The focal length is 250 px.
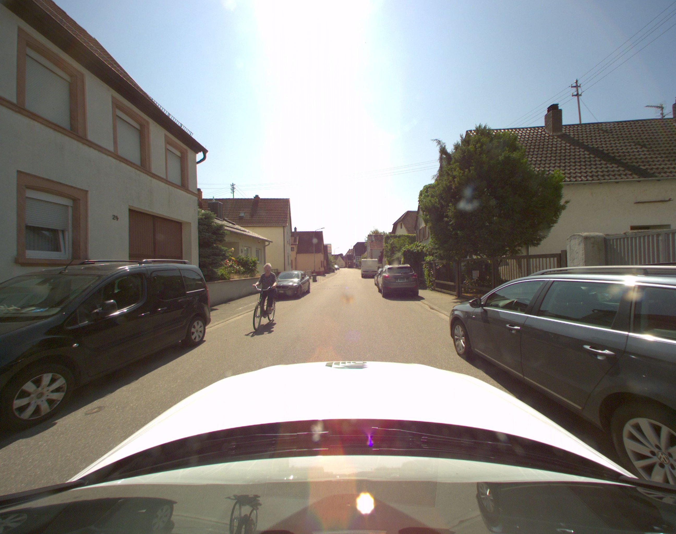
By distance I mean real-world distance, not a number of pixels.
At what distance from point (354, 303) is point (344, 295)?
3603mm

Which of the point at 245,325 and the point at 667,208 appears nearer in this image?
the point at 245,325

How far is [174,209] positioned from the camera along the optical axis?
891 centimetres

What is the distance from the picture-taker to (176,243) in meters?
9.53

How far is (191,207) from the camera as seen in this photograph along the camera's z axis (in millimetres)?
9860

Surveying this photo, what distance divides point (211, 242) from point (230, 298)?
126 inches

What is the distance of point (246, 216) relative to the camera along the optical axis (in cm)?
3061

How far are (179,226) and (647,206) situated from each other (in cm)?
1846

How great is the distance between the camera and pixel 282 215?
3114cm

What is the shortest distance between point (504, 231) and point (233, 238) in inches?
659

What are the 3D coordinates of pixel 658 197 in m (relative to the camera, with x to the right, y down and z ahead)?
(12.58, -2.66, 10.06)

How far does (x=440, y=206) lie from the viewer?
36.7 feet

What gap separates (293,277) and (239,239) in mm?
5706

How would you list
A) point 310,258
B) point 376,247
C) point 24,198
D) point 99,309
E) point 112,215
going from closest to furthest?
point 99,309, point 24,198, point 112,215, point 310,258, point 376,247

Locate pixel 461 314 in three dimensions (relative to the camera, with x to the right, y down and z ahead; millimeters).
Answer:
(1984, 809, 4234)

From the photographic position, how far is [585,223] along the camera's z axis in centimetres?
1028

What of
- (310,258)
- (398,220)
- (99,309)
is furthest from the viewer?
(310,258)

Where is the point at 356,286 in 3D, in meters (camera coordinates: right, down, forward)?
(1.11, 1.68, 20.70)

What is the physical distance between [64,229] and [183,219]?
379cm

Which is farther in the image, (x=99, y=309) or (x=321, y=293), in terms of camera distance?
(x=321, y=293)

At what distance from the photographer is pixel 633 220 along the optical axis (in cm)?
1012

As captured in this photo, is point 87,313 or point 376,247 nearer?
point 87,313

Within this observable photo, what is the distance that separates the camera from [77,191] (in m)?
5.73
